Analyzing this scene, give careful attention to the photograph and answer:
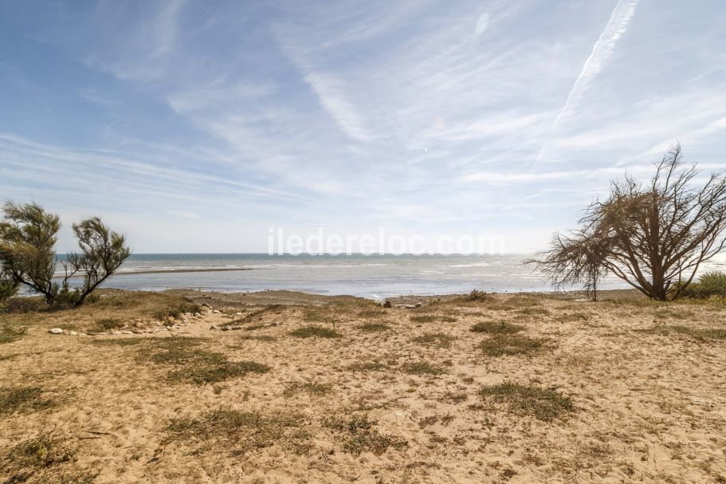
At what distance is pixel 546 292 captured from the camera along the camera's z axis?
3303 cm

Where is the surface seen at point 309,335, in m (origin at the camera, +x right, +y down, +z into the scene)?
(-1.96, 3.58, 13.86)

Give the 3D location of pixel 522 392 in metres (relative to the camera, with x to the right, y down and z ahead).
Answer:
(3.47, 3.28, 7.54)

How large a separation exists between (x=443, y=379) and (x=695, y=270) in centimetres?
1707

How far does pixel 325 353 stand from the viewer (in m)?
11.4

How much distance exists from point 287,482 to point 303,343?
26.6 ft

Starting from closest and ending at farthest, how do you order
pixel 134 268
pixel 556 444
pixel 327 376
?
pixel 556 444, pixel 327 376, pixel 134 268

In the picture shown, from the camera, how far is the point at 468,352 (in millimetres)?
11165

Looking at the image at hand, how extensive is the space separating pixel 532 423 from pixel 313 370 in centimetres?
558

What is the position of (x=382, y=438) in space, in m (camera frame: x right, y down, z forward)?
(0.36, 3.26, 5.94)

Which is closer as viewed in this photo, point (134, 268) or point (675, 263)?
point (675, 263)

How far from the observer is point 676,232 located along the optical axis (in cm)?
1781

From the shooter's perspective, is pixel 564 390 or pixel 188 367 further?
pixel 188 367

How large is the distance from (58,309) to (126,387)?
14459 mm

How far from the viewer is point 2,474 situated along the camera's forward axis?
16.5 ft

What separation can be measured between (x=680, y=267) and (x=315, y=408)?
21.6 meters

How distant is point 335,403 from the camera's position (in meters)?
7.44

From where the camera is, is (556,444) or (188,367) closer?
(556,444)

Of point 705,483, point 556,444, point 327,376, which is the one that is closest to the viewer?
point 705,483

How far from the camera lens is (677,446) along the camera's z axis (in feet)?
16.7

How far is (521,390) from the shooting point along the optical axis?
7.67 meters

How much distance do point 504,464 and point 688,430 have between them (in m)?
3.32

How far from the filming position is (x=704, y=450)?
4939 mm
